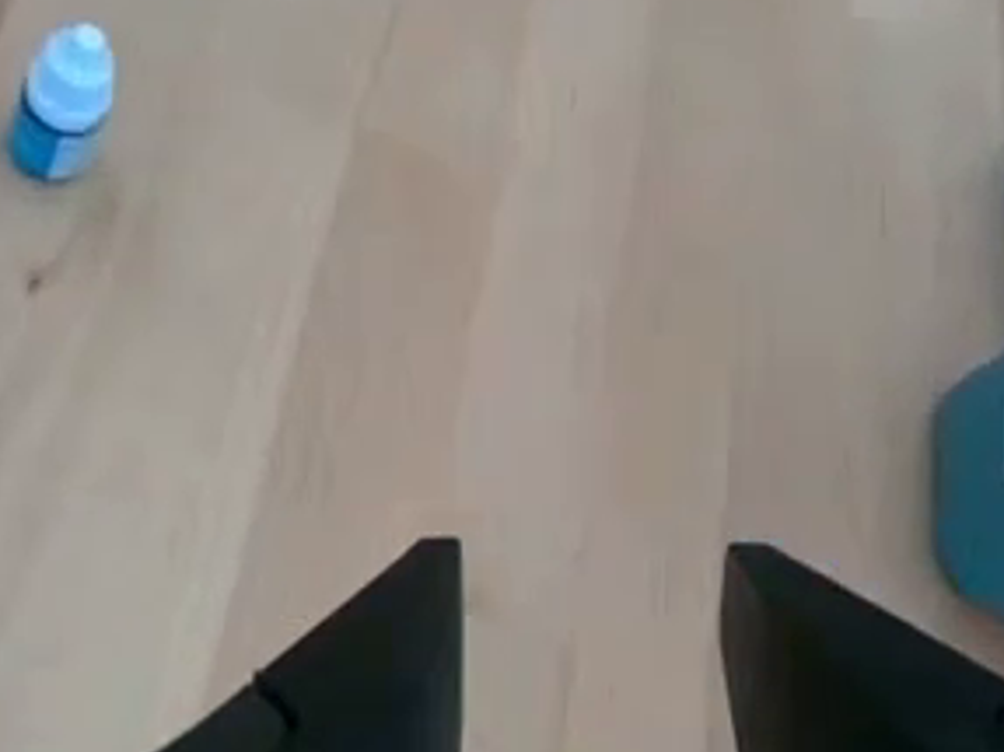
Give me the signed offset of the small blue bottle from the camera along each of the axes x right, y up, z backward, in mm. (-92, 70, -243)
